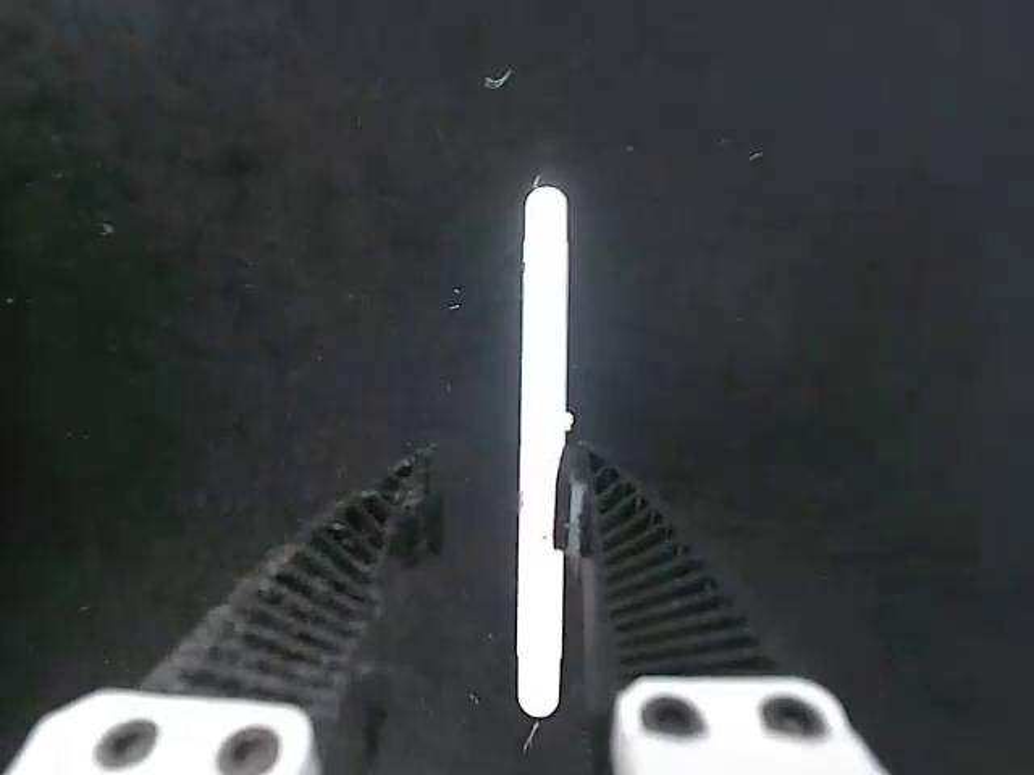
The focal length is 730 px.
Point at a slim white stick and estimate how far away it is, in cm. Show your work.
Location: (543, 307)
Opposite edges: (538, 717), (548, 188)
Apparent size = sqrt((548 - 538)**2 + (717 - 188)**2) = 529 px
True size ~ 14.9 cm
Depth = focal length * true size / apparent size = 730 * 14.9 / 529 = 20.6 cm
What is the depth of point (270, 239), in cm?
20.0
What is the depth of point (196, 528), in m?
0.194
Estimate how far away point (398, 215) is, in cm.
20.5
